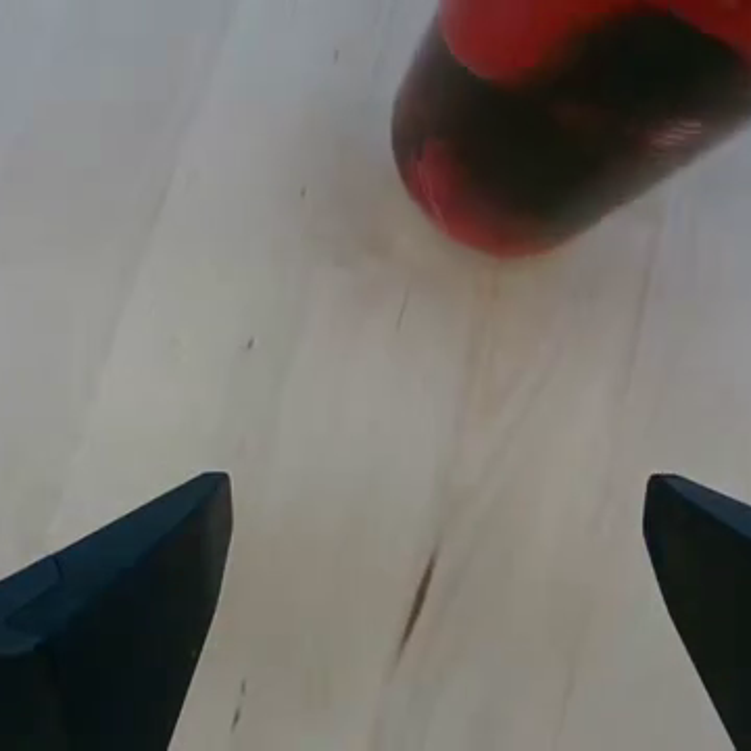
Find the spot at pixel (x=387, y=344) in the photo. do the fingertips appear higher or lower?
Lower
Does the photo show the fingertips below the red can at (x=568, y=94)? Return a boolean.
True
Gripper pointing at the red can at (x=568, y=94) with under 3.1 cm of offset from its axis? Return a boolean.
False
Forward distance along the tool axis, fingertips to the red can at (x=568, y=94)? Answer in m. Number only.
0.034
